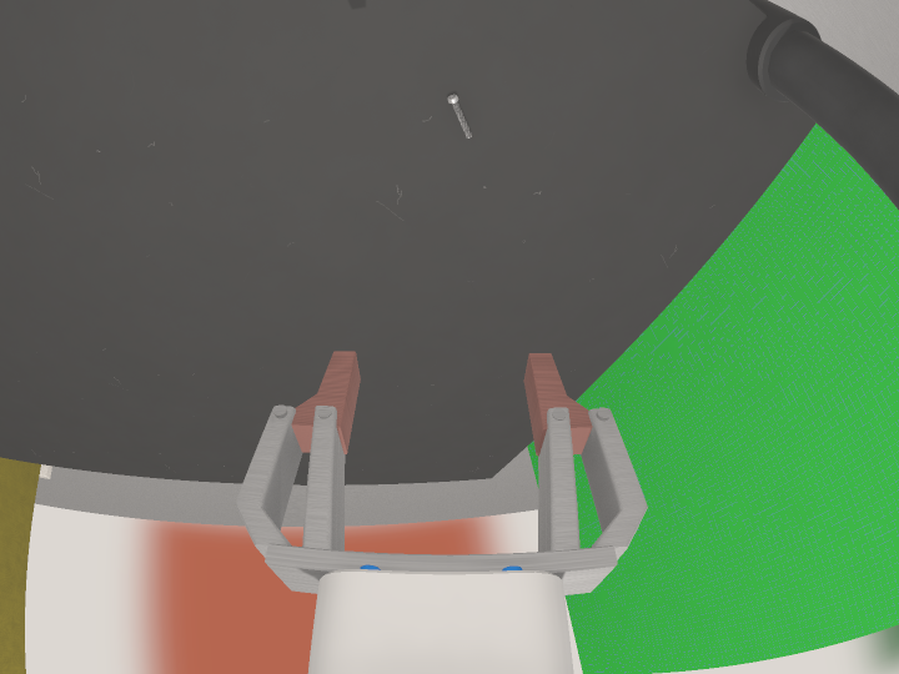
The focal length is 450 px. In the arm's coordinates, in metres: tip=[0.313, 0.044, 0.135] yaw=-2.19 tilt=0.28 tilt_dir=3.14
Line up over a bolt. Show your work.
Bolt: at (460, 115)
Spot straight below the gripper: (394, 105)
Offset right in the image ≈ 0.049 m
Offset up in the image ≈ -0.010 m
Image right, in the arm's axes = (cos(yaw), sin(yaw)) = (cos(-2.19), sin(-2.19)) = (-0.580, -0.814)
Image up, in the arm's axes = (-sin(yaw), cos(yaw)) = (0.814, -0.580)
Move = offset right · image right + offset up · image up = 0.049 · (-0.580, -0.814) + (-0.010) · (0.814, -0.580) = (-0.037, -0.034) m
New position = tip + move = (0.313, 0.044) + (-0.037, -0.034) = (0.276, 0.010) m
Length of the move = √((-0.037)² + (-0.034)²) = 0.050 m
Lined up to begin with (within 0.02 m)? 0.050 ≥ 0.02, so no
